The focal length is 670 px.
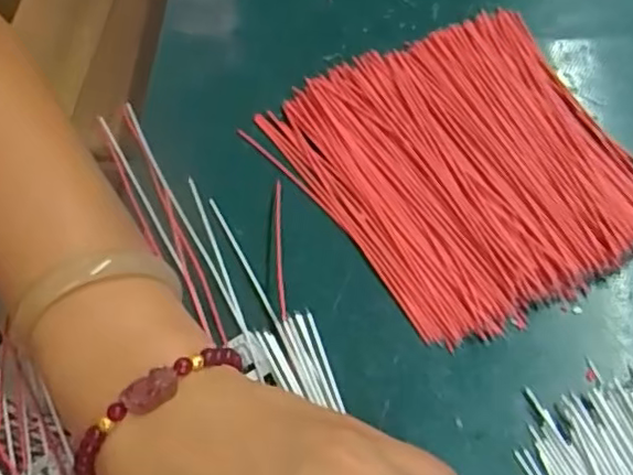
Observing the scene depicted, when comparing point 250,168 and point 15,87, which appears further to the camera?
point 250,168

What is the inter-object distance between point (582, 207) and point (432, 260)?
0.070 meters

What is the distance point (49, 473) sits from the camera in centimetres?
26.4

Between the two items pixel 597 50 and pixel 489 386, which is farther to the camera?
pixel 597 50

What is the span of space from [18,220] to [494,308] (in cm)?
19.1

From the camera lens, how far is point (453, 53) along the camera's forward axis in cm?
33.5

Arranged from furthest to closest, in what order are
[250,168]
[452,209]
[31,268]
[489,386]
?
[250,168] > [452,209] > [489,386] > [31,268]

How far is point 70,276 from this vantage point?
23.7 centimetres

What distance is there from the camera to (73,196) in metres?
0.258

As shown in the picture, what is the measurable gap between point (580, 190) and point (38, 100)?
23.4 centimetres

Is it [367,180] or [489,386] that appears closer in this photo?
[489,386]

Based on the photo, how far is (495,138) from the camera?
1.019 feet

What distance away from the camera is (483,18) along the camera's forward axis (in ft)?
1.152

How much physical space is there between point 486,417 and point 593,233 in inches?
3.63

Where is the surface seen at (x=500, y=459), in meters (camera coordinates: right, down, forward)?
(0.071, 0.086, 0.255)

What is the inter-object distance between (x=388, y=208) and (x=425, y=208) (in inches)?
0.66

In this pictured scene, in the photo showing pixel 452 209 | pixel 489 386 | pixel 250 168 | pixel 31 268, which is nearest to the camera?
pixel 31 268

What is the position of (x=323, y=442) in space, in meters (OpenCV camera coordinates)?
(0.002, 0.062, 0.200)

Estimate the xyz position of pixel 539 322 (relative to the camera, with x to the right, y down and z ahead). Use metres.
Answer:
(0.095, 0.036, 0.281)

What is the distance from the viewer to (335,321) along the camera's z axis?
0.288 metres

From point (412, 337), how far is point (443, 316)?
0.016 meters

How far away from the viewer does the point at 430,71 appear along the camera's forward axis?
332mm

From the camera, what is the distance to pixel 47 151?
10.51 inches
